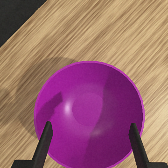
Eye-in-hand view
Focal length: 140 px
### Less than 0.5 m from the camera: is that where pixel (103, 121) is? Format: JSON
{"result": true}

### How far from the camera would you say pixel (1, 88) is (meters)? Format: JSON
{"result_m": 0.274}

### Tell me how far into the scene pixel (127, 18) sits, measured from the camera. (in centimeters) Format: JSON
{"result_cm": 27.4}

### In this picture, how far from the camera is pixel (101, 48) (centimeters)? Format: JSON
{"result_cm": 27.3}

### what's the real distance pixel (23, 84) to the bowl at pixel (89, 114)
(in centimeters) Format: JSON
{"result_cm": 14.0}

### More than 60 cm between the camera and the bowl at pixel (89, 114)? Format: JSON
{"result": false}

